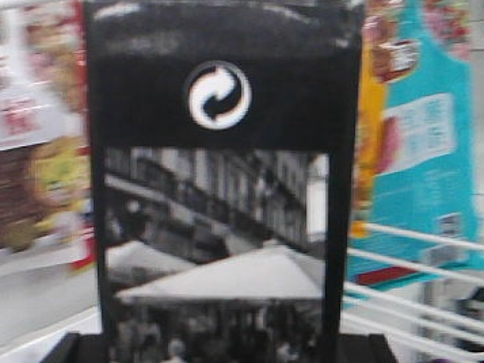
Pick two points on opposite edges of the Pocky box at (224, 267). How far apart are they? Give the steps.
Physical size ≈ 3.1 cm
Edges: (97, 270), (343, 266)
Size in the image = √((343 - 97)² + (270 - 266)²) = 246 px
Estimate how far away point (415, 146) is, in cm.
70.6
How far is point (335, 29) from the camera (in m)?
0.078
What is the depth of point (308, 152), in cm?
7.9
